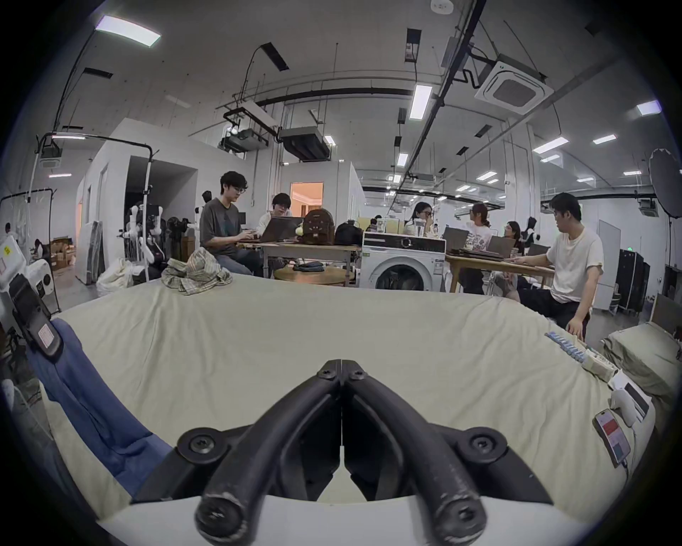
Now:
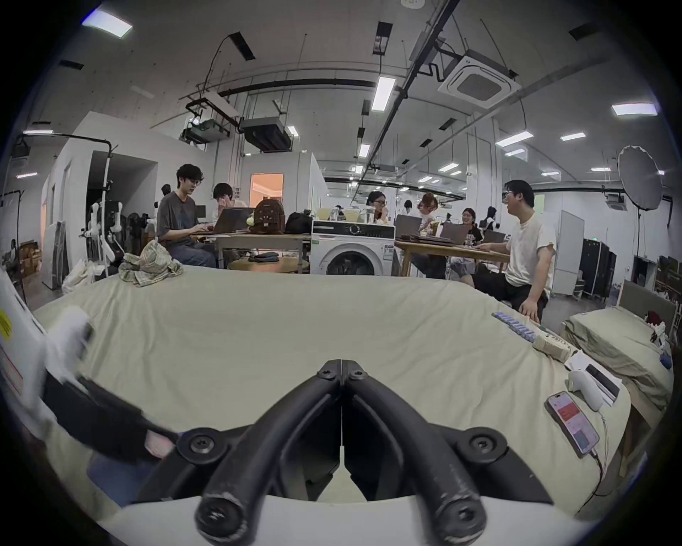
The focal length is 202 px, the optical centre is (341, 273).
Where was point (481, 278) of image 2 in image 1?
[527, 294]
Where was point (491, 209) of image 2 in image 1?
[531, 220]
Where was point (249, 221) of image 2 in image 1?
[299, 231]
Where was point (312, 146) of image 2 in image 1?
[349, 156]
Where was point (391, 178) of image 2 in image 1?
[428, 188]
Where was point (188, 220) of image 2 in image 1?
[232, 227]
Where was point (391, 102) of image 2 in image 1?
[428, 110]
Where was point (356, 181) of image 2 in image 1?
[393, 190]
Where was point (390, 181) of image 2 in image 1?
[427, 190]
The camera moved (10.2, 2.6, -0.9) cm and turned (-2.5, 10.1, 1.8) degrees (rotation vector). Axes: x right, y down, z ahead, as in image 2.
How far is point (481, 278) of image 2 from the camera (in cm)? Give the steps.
Same point in image 1: (527, 294)
Lens distortion: too large to triangulate
Depth by eye ≈ 122.9 cm
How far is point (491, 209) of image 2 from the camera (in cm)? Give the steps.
Same point in image 1: (531, 220)
Lens distortion: too large to triangulate
Depth by eye ≈ 325.9 cm
